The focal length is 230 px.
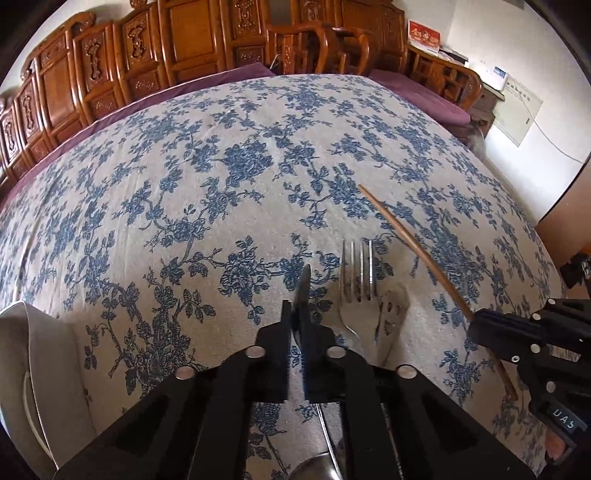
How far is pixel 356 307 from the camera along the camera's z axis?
0.136 meters

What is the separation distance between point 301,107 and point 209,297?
0.282 m

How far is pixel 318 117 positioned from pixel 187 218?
211 millimetres

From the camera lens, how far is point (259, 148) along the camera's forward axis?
0.713ft

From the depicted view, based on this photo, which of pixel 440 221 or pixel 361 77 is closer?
pixel 440 221

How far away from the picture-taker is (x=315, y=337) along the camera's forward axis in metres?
0.089

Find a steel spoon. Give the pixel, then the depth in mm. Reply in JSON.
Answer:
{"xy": [302, 296], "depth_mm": 125}

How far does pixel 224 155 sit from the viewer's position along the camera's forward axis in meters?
0.210

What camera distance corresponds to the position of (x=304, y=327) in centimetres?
9.5

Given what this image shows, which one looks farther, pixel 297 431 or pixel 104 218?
pixel 104 218

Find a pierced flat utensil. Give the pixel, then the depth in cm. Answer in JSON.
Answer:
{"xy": [392, 313], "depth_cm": 13.4}

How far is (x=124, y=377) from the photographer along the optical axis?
4.00 inches

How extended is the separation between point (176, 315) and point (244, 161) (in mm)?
154

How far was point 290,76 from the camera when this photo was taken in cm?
36.3

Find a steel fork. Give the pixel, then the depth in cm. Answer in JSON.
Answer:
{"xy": [357, 274], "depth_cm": 14.9}

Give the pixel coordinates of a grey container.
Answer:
[37,368]

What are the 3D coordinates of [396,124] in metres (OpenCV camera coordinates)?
(0.149, -0.187, 0.273)

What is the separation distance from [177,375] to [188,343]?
0.063 m

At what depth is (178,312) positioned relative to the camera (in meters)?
0.129

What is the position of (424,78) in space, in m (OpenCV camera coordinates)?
(0.701, -0.940, 0.812)

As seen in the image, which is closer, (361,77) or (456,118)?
(361,77)
